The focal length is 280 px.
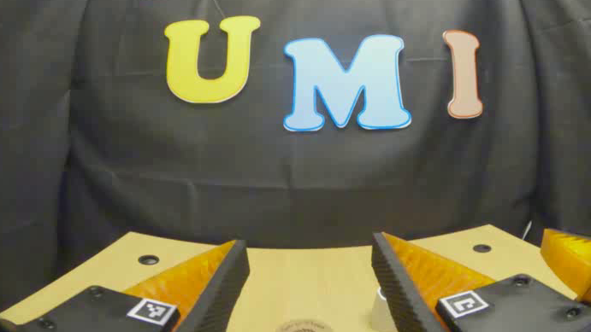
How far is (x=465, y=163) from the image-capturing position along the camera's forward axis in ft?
2.822

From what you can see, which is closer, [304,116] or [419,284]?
[419,284]

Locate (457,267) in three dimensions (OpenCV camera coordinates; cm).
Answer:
(6.8, 5.4, 9.7)

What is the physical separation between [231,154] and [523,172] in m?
1.165

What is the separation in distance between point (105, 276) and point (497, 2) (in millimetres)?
1693

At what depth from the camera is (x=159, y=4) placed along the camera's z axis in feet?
2.605

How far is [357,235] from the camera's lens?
0.924 metres

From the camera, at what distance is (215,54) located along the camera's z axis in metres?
0.840

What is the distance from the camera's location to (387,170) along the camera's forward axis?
0.875 m

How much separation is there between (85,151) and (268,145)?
0.791 metres

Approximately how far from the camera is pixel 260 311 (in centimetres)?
49.5

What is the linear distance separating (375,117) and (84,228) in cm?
134.9

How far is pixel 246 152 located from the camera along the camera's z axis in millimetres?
884

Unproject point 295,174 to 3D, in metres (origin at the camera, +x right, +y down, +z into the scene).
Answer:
(0.000, 0.033, 0.893)

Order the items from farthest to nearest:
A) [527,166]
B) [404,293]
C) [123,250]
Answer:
1. [527,166]
2. [123,250]
3. [404,293]

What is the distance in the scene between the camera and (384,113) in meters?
0.827

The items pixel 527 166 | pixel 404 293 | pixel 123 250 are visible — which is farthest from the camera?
pixel 527 166

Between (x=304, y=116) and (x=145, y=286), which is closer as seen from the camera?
(x=145, y=286)

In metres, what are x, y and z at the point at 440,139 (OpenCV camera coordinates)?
(0.499, -0.085, 0.845)

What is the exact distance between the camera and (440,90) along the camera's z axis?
0.811 m

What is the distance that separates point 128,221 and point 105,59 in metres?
0.747

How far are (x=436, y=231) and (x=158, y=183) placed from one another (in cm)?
103.6
